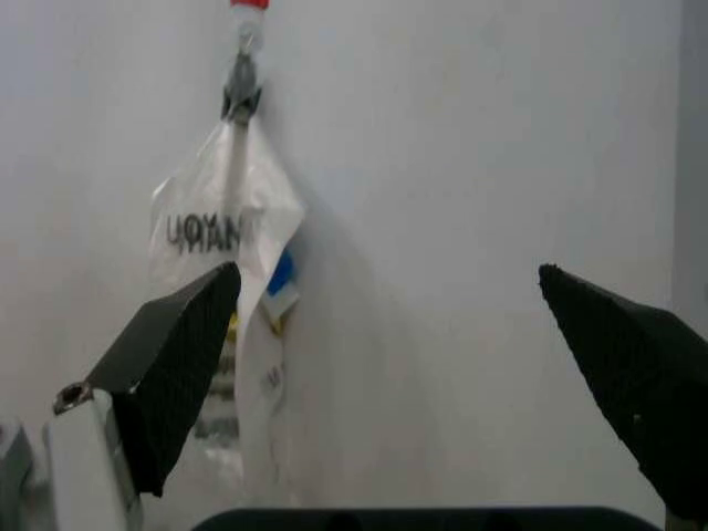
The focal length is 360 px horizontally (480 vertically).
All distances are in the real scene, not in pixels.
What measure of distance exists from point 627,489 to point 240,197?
523mm

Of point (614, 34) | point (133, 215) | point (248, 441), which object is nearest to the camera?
point (248, 441)

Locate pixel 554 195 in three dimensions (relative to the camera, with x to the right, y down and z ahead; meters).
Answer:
(0.239, -0.064, 0.416)

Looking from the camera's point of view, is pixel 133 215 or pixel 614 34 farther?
pixel 133 215

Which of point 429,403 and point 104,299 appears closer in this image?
point 429,403

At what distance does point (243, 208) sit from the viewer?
0.405 metres

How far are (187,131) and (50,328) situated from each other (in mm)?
332

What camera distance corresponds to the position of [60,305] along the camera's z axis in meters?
0.559

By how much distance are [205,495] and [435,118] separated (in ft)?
1.586

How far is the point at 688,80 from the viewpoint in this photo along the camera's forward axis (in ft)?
1.315

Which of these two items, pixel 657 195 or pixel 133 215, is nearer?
pixel 657 195

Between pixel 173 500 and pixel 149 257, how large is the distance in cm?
25.9

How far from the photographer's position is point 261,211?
1.278ft

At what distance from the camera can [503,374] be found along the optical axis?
1.358 feet

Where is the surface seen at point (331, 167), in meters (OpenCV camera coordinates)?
(-0.025, -0.098, 0.466)

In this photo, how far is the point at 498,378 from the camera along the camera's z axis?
0.415 metres

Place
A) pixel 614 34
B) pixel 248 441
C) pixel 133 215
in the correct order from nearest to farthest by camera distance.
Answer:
pixel 248 441, pixel 614 34, pixel 133 215

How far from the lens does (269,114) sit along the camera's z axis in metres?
0.487

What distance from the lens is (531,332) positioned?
0.408 metres

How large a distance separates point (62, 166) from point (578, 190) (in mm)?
749

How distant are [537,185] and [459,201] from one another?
3.54 inches

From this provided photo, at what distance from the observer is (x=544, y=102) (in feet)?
1.404

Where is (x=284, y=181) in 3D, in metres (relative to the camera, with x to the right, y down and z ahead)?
(-0.076, -0.075, 0.418)
